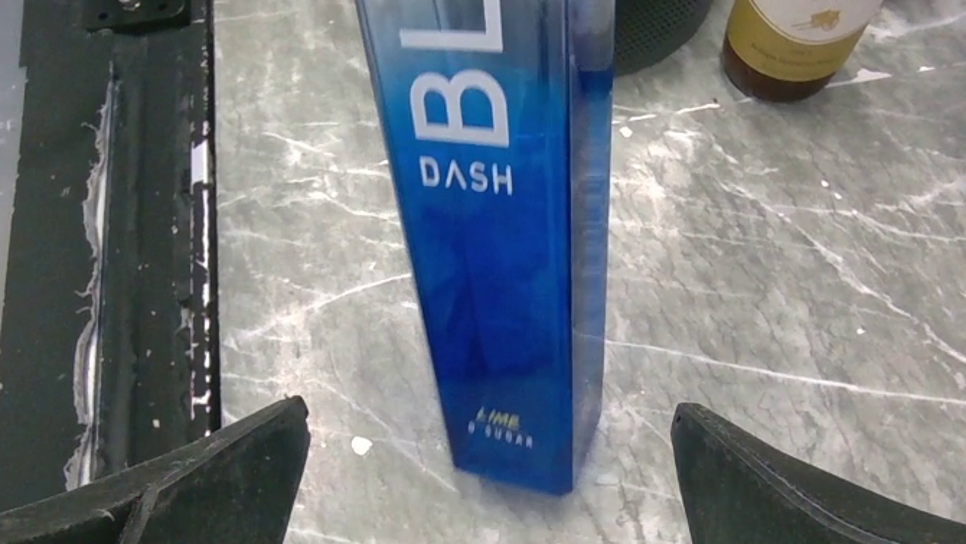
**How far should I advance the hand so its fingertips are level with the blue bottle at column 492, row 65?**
About 9cm.

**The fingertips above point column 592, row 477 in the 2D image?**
Yes.

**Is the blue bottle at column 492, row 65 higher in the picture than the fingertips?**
Yes.

